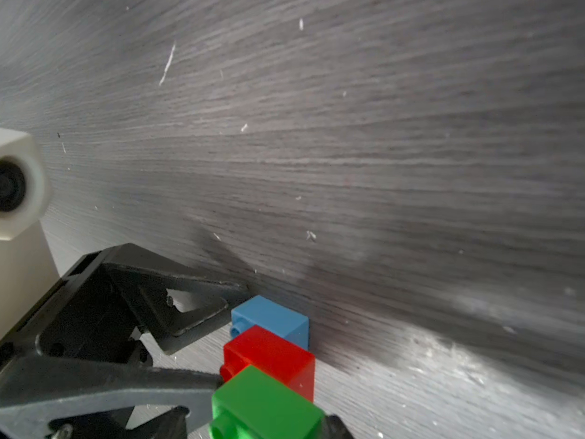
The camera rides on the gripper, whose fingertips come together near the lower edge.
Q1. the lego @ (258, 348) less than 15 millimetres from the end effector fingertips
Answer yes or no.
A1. No.

